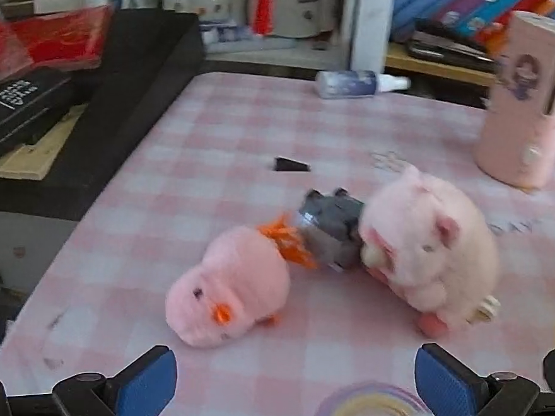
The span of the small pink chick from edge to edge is 5.0 cm.
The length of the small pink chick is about 7.7 cm.
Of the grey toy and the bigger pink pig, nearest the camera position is the bigger pink pig.
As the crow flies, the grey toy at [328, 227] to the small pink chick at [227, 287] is 7.9 cm.
